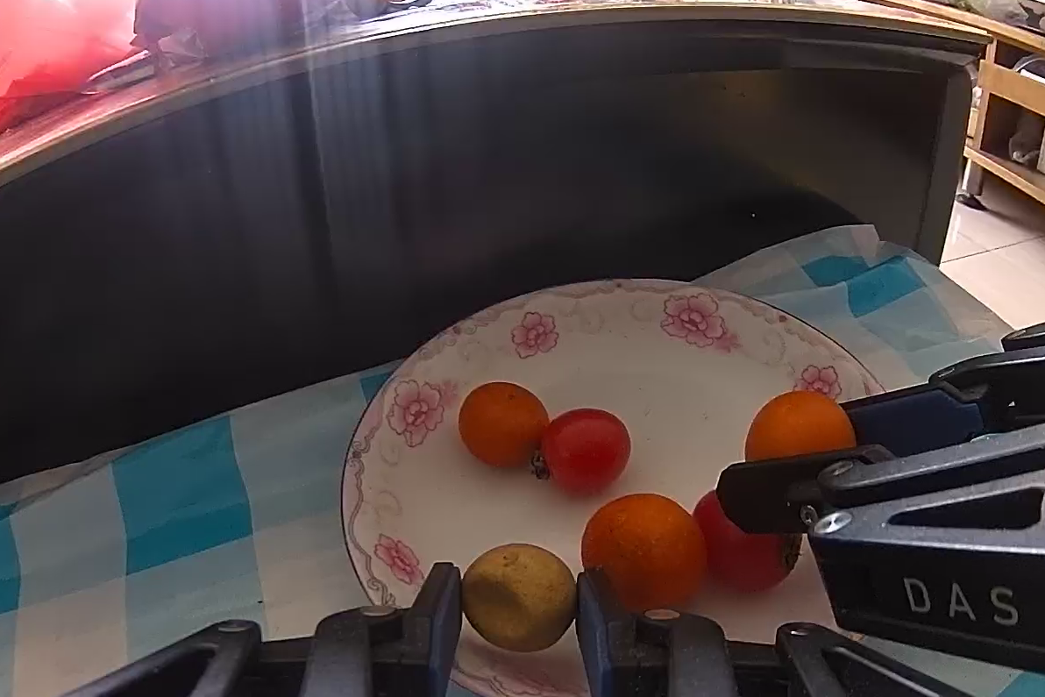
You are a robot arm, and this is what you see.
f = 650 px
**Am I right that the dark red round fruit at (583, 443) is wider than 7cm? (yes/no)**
No.

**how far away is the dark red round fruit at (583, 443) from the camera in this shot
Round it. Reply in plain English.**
Roughly 20cm from the viewpoint.

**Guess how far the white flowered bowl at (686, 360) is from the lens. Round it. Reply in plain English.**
Maybe 25cm.

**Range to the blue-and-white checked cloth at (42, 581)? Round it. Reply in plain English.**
Looks like 21cm.

